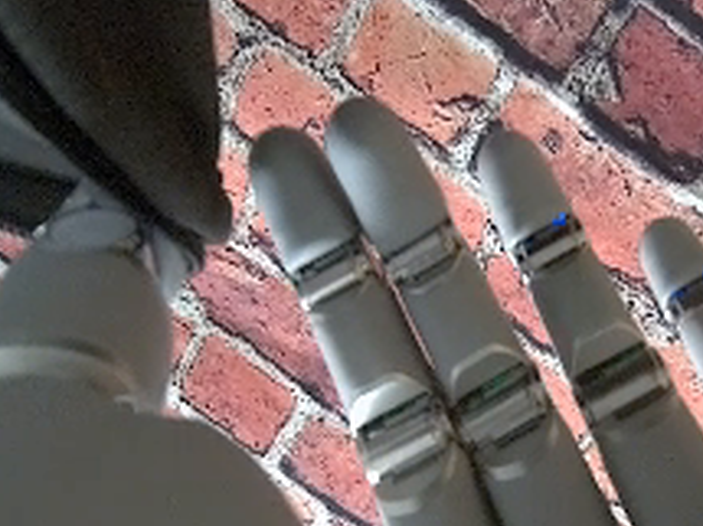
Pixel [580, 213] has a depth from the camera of 449 mm.
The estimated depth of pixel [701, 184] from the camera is 424 mm.
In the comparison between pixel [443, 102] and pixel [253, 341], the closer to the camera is pixel [443, 102].
